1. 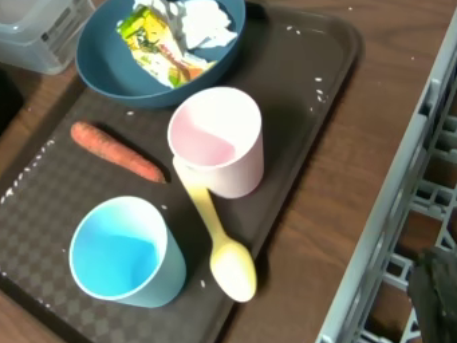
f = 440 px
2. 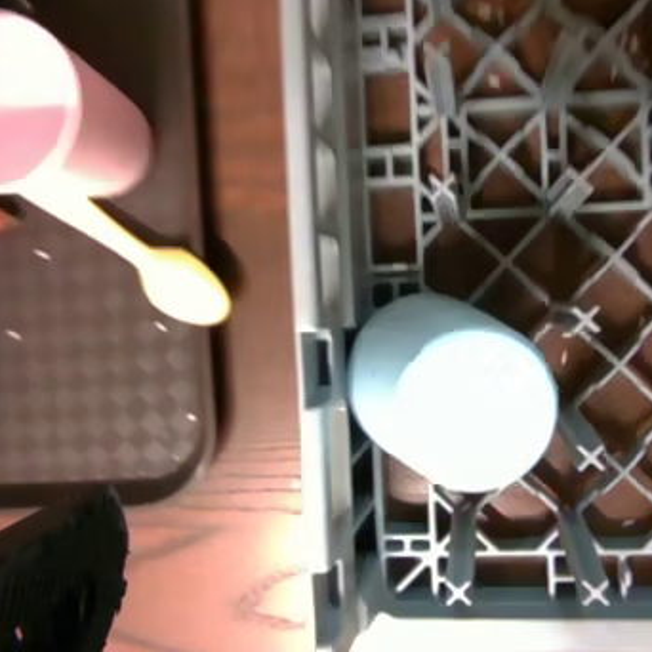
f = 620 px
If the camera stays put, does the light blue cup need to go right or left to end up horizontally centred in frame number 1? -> right
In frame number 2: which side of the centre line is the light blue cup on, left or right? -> right
